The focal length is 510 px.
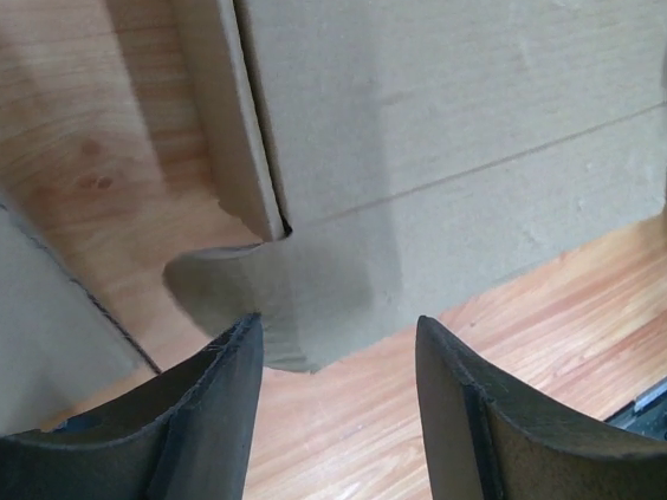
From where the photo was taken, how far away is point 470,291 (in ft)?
0.59

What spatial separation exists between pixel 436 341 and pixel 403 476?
0.19 metres

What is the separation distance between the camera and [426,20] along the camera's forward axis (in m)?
0.14

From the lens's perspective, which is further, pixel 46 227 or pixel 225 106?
pixel 46 227

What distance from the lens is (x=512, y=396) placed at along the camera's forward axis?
3.54 inches

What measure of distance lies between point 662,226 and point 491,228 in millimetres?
218

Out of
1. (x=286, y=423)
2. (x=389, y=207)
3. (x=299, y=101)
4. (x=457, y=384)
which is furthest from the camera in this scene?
(x=286, y=423)

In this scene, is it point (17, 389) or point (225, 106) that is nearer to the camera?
point (225, 106)

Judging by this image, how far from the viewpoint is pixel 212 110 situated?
0.509 feet

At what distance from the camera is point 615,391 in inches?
14.37

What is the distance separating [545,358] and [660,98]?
6.63 inches

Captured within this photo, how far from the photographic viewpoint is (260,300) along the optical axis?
0.15 m

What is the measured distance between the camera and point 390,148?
0.15 meters

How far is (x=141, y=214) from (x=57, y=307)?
0.132 ft

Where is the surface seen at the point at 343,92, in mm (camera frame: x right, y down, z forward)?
(3, -41, 134)

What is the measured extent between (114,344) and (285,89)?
11.1 centimetres

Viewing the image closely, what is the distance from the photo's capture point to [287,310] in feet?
0.49

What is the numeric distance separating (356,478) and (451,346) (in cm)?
17.4

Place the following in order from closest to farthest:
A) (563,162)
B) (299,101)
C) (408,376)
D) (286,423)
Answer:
1. (299,101)
2. (563,162)
3. (286,423)
4. (408,376)

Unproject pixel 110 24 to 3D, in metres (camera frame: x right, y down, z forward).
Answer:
(-0.065, -0.066, 0.151)

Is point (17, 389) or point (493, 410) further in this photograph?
point (17, 389)

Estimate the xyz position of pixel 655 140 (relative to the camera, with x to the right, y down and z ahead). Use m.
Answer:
(0.131, -0.045, 0.205)

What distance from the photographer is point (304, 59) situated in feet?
0.42
